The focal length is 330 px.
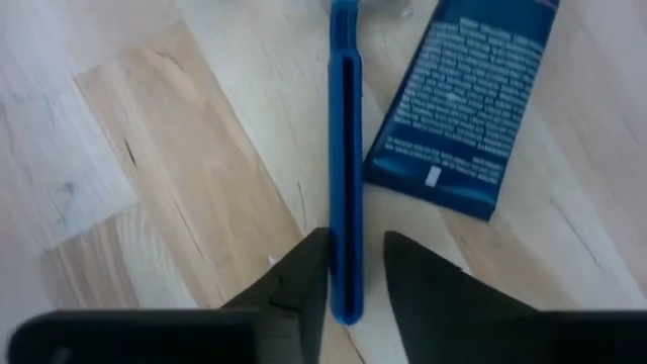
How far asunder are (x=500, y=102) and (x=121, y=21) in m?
0.136

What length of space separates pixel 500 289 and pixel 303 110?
0.094 meters

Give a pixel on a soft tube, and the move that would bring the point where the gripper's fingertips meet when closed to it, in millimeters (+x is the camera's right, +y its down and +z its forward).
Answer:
(465, 101), offset (33, -45, -8)

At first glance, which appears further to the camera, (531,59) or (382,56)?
(382,56)

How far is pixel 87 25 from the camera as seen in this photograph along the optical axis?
120 millimetres

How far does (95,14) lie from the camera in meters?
0.120

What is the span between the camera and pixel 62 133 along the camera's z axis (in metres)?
0.119

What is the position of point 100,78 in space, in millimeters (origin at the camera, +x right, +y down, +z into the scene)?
(-83, -39, 119)

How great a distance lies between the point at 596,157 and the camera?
11.5 centimetres

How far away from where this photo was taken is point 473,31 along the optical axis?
9.6 cm

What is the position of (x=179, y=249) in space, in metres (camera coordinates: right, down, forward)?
(-0.052, 0.023, 0.116)

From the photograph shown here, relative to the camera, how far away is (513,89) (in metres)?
0.099

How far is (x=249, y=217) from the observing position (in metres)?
0.116

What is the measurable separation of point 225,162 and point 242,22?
52 mm

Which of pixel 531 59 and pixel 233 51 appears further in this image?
pixel 233 51

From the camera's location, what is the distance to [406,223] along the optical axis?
11.5 cm
